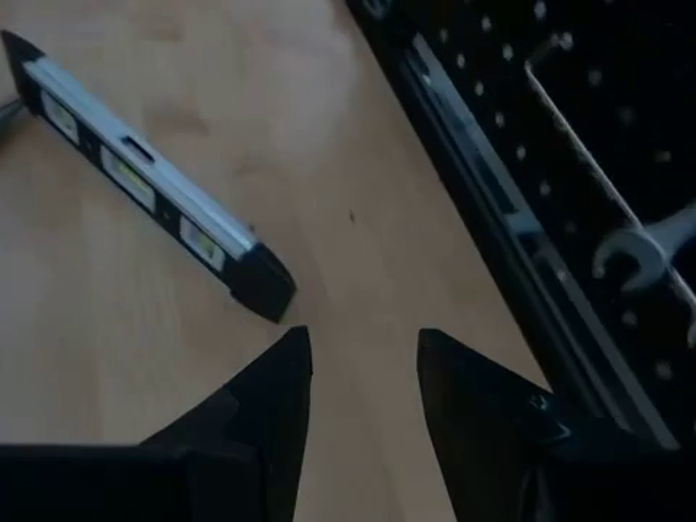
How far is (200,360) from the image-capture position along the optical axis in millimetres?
236

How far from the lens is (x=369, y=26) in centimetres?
44.6

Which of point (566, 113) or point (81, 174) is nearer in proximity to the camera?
point (81, 174)

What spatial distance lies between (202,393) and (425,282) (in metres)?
0.159

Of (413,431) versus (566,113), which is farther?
(566,113)

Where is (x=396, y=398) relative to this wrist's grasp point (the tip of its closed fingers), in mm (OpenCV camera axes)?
(23, 57, 153)

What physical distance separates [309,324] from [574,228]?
17.7cm

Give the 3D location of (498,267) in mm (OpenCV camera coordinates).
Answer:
(104, 5, 336)

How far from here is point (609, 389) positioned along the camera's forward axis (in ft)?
0.959

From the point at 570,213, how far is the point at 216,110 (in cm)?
24.9

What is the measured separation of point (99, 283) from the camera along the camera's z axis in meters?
0.238

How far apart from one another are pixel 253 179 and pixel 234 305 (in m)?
0.095

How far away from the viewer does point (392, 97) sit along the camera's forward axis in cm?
41.2

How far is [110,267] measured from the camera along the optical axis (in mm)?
245

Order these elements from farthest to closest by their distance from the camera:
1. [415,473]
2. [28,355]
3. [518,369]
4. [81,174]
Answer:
[518,369], [81,174], [415,473], [28,355]

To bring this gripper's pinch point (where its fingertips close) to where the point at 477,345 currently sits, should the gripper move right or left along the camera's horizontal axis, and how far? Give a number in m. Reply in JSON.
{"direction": "right", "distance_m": 0.078}

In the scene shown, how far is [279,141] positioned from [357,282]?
0.400 feet

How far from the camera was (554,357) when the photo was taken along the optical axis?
305mm

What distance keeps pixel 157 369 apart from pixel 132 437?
0.109 ft

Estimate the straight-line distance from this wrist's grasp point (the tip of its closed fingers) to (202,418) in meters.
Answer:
0.052

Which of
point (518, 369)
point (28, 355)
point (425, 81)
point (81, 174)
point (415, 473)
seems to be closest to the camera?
point (28, 355)

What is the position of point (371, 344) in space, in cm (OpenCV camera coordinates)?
(1.3, 4.8, 27.5)

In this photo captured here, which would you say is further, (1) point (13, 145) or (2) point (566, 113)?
(2) point (566, 113)

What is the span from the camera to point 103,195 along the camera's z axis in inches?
10.48

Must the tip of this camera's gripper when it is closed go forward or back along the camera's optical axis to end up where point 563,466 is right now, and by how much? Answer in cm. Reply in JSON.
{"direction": "back", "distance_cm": 5.6}

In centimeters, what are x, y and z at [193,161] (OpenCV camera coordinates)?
(-10.1, -6.5, 30.2)

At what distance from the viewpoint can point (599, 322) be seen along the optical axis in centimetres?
29.5
